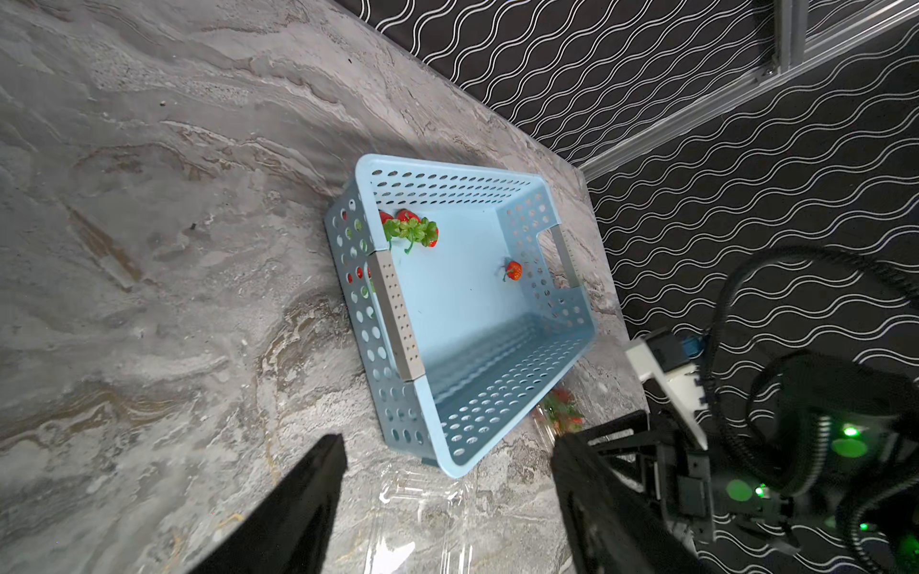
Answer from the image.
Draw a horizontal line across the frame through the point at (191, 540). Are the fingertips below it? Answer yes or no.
No.
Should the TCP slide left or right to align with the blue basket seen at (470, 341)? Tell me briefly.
I'm going with right.
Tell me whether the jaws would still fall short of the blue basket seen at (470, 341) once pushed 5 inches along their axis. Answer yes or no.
Yes.
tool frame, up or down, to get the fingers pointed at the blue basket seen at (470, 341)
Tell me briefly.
Move down.
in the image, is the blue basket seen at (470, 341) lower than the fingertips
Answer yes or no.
No.
